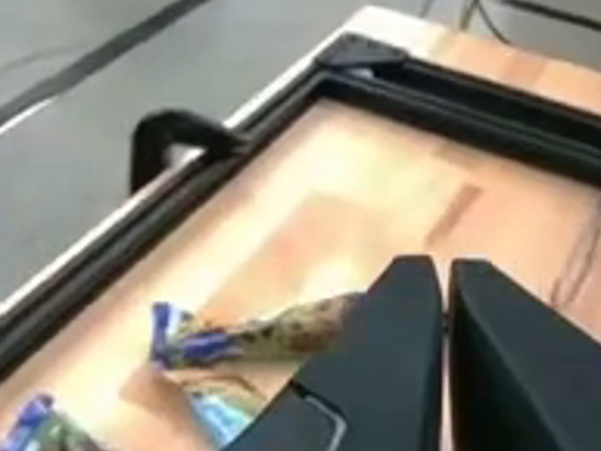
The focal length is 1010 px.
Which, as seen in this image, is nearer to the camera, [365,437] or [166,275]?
[365,437]

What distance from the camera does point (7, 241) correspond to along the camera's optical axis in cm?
196.7

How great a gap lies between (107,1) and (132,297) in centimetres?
233.9

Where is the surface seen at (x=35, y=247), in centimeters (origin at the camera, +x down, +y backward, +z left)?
(3.7, -196.3, 50.1)

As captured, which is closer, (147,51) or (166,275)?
(166,275)

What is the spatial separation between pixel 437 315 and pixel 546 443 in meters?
0.022

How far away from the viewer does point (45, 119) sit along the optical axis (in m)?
2.307

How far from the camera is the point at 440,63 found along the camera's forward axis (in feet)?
2.663

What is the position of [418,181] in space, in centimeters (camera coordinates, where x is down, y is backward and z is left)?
(-3.2, -71.4, -8.5)

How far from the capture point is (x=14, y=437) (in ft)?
1.653

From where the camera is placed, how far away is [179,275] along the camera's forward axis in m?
0.619

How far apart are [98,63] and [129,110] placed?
23.7cm

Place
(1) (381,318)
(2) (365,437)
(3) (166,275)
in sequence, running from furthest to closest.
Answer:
(3) (166,275), (1) (381,318), (2) (365,437)

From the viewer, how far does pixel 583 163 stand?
2.385 ft

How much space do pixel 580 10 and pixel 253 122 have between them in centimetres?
250.8

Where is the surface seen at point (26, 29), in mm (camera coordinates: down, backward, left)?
(-517, -2638, 714)

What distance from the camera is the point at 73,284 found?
588 millimetres

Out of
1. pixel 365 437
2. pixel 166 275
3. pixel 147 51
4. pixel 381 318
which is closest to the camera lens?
pixel 365 437

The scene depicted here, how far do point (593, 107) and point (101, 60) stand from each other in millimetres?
1890

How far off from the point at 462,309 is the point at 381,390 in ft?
0.066

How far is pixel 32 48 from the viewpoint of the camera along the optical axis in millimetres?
2565

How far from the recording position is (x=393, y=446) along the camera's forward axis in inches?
2.66
